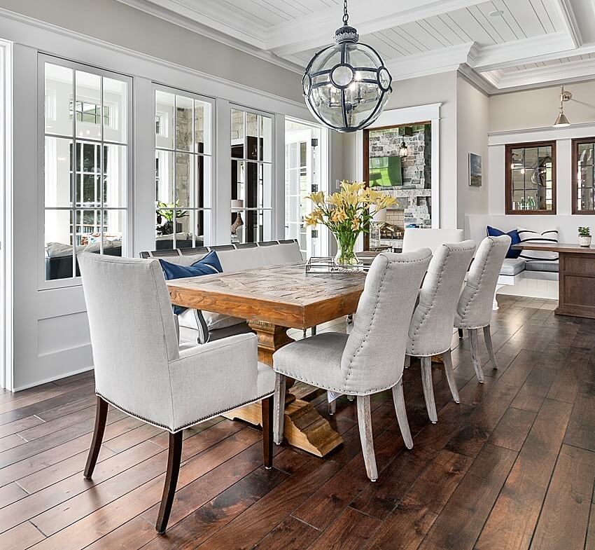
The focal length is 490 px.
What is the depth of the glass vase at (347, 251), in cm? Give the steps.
Opposite edges: (346, 232), (346, 265)
Physical size ≈ 20.6 cm
Apparent size = 265 − 232 = 33 px
Distance from the camera = focal length × physical size ÷ apparent size = 490 × 20.6 ÷ 33 = 305.9 cm
